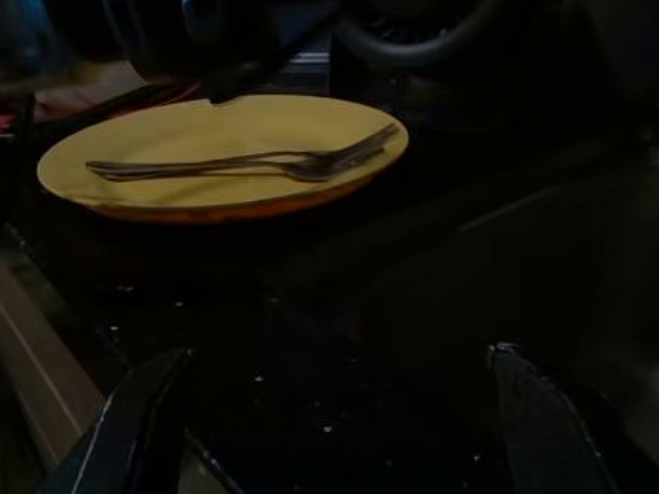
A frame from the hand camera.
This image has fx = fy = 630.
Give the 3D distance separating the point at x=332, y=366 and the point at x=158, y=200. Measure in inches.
~6.1 inches

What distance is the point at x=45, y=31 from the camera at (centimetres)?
~22.6 centimetres

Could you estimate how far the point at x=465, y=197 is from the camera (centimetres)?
~39.3 centimetres

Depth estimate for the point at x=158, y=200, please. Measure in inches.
~12.6 inches

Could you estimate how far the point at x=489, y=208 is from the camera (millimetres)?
~404 millimetres

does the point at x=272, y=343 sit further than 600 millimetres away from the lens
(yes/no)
no

